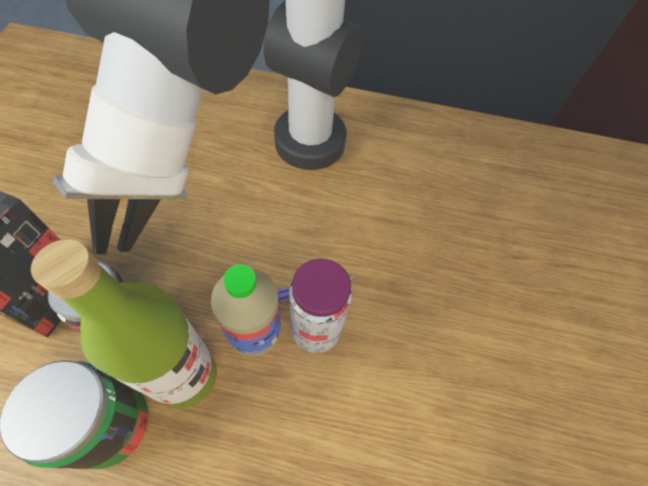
(1) Find the real distance, not the image one, between the jar near (319,304) and the bottle near (129,327). Roughly is fine. Tell me briefly.
Solution: 17 cm
(2) Need depth of the bottle near (129,327) from the camera. Roughly is fine. Tell me briefly.
Solution: Roughly 29 cm from the viewpoint.
(3) Compare the spot at pixel (72,449) with the spot at pixel (542,193): which one is closer to the camera? Answer in a sentence.
Solution: That's the spot at pixel (72,449).
(4) In this photo, does the jar near (319,304) lie less than 100 cm from the point the shot was taken from? (yes/no)
Solution: Yes.
